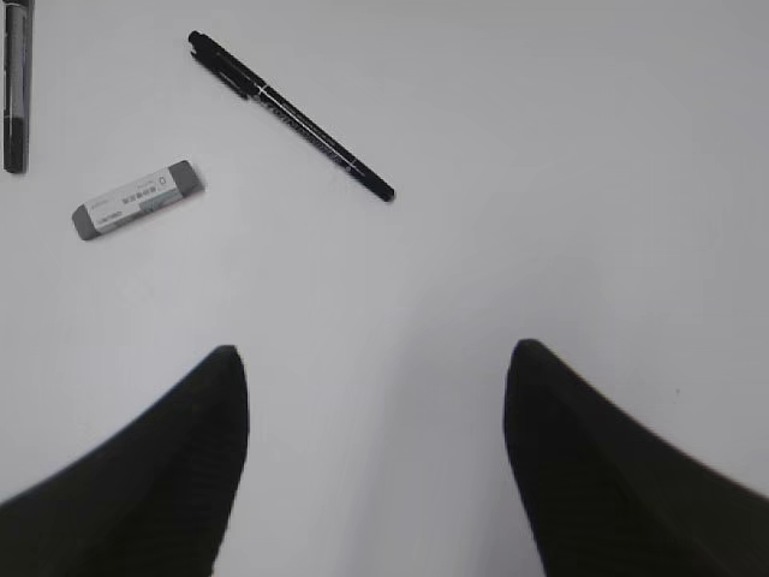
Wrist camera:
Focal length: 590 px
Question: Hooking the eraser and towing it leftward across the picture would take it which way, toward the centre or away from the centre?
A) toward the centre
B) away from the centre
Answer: B

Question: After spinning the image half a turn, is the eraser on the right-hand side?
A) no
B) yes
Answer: B

